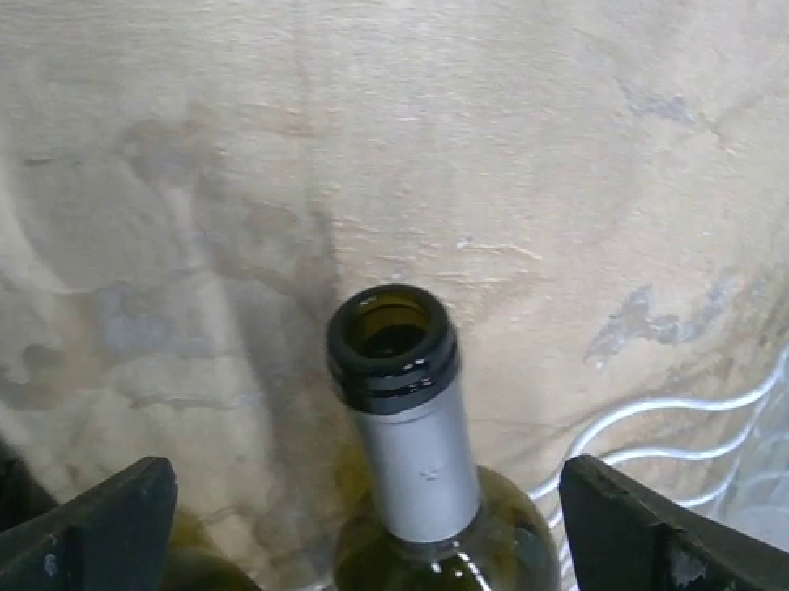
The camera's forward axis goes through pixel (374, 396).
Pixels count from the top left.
### x, y, z in inches of the wine bottle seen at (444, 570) relative to the camera (x right, y up, z backward)?
(0.8, -1.9, -7.8)

